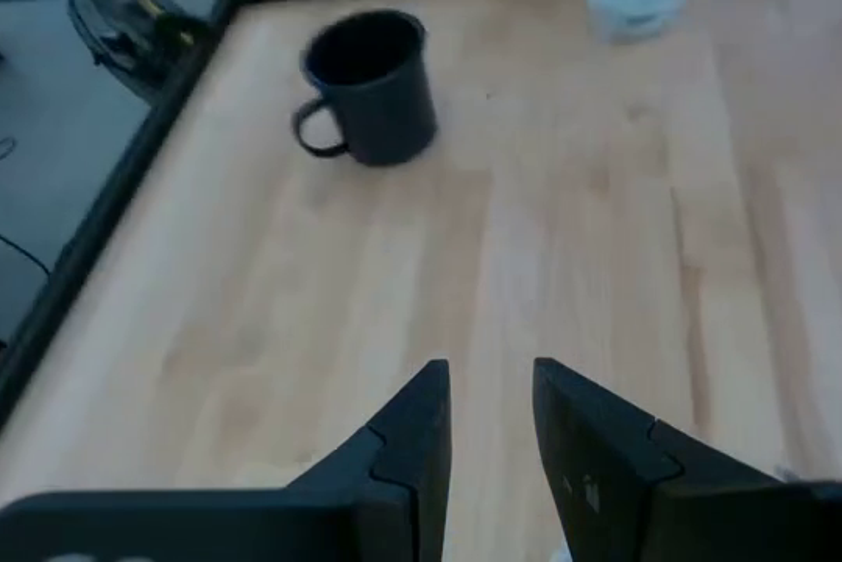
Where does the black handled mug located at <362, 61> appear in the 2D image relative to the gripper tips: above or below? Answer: above
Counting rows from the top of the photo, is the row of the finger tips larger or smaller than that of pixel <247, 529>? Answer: smaller
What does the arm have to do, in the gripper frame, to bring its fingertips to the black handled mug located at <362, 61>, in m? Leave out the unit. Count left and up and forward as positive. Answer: 0.079, 0.090, 0.375
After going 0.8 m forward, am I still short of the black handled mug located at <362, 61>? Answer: no
